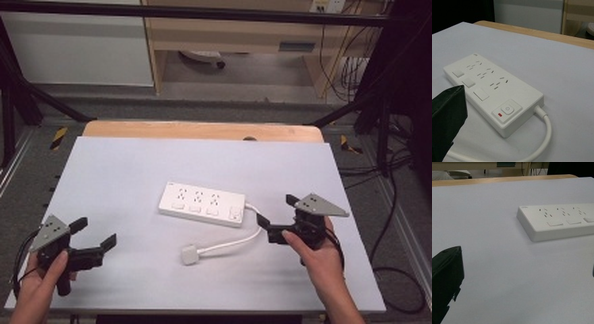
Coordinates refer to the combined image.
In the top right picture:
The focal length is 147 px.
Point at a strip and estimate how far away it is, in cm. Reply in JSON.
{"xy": [492, 92], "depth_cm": 24.1}
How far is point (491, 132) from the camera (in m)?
0.21
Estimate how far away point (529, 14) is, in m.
1.53
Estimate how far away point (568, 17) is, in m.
1.37
